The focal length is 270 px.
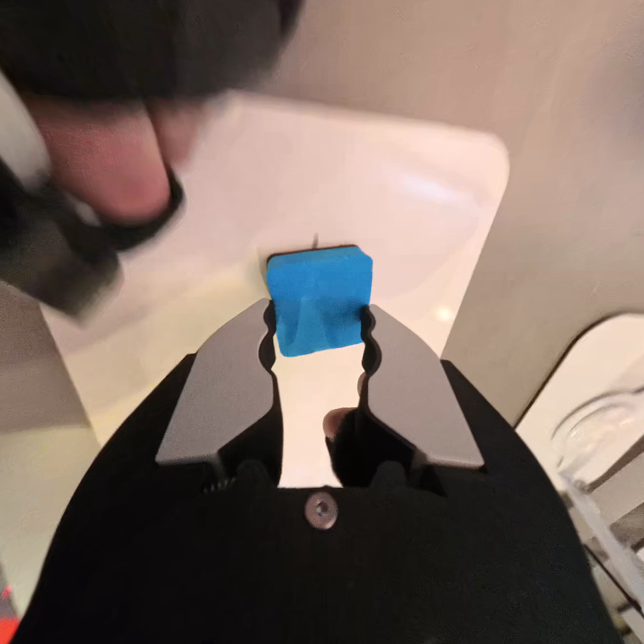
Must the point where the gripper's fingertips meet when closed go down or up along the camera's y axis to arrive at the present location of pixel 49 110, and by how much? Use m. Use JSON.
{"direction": "up", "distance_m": 0.024}

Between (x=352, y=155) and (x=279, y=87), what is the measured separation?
3.9 centimetres

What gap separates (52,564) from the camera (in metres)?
0.05

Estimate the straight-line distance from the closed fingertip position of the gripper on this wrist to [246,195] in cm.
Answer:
6.4

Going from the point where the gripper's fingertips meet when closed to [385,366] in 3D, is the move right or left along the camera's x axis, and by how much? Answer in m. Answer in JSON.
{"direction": "right", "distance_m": 0.022}

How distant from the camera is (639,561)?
272.4 cm

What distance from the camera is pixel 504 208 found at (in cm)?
14.6

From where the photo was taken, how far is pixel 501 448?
0.213 feet

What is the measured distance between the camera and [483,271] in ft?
0.54

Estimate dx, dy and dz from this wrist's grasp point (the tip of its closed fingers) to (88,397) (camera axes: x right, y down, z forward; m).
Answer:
(-0.140, 0.054, 0.019)

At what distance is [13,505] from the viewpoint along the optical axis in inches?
7.78

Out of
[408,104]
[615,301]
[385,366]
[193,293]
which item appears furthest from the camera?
[615,301]

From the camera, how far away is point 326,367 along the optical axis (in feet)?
0.59

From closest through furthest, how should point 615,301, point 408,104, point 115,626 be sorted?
point 115,626, point 408,104, point 615,301

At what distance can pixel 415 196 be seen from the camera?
0.14 metres

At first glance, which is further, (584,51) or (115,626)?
(584,51)

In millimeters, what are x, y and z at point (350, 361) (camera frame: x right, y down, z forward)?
(19, 26, 181)

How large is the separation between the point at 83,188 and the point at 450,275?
6.48 inches

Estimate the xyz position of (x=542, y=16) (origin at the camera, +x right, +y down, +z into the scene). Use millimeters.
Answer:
(89, -123, 109)

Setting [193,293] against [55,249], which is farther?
[193,293]

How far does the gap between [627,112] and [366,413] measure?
7.70 inches

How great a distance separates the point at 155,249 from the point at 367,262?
10.1 centimetres

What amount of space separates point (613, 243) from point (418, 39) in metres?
0.17

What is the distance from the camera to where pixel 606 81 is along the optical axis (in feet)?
0.41

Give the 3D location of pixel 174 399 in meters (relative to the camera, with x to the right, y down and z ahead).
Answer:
(-0.041, 0.022, 0.075)

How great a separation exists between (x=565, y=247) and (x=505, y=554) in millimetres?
187

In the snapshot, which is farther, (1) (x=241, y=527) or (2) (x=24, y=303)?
(2) (x=24, y=303)
